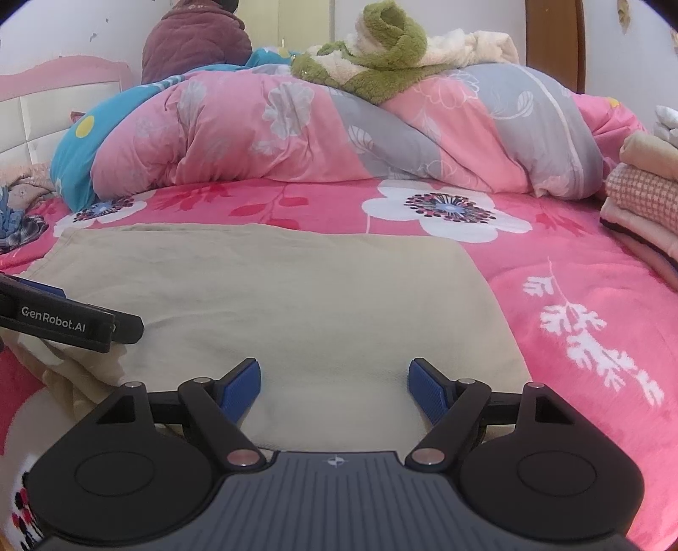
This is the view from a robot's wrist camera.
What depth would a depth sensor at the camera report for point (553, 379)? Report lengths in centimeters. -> 15.3 centimetres.
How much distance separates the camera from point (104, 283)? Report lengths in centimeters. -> 21.7 centimetres.
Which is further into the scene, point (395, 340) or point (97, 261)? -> Point (97, 261).
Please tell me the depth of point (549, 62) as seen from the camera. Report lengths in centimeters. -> 143.4 centimetres.
